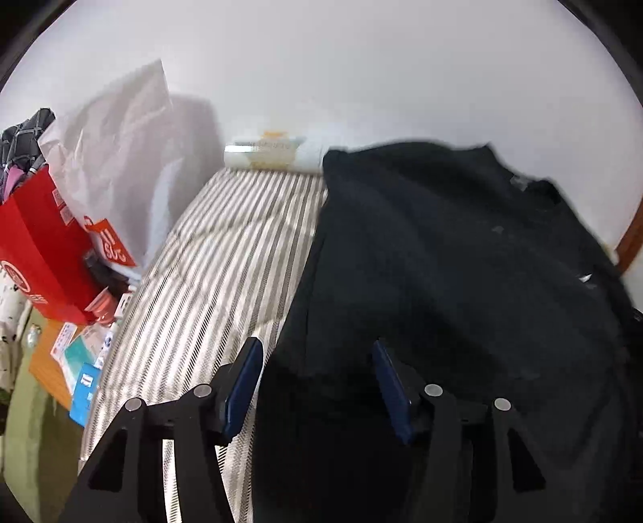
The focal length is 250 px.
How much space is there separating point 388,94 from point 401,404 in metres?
0.315

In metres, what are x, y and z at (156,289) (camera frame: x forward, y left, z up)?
(0.161, 0.123, -0.009)

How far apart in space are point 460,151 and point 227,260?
301mm

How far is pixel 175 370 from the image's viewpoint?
12.6cm

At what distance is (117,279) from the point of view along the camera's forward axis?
325mm

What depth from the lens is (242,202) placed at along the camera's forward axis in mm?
238

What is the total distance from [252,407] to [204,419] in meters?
0.061

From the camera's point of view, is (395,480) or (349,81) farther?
(349,81)

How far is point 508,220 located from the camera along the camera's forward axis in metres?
0.241

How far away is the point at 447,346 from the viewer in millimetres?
138

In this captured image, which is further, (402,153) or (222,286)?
(402,153)

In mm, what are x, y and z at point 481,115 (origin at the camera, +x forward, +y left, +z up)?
(220, -220, 216)

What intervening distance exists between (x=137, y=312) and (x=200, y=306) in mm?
54

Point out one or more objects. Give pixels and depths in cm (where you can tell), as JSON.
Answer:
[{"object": "white plastic bag", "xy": [120, 161], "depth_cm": 19.4}, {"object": "white packet", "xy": [273, 155], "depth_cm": 25.9}, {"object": "red paper bag", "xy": [35, 250]}, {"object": "black T-shirt", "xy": [462, 262], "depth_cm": 18.1}, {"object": "striped mattress", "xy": [224, 258], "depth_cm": 18.7}]

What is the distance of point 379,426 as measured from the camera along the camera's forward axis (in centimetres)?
11.1

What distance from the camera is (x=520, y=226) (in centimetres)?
24.1

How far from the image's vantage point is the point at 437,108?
0.231 metres

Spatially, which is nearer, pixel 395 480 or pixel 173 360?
pixel 395 480
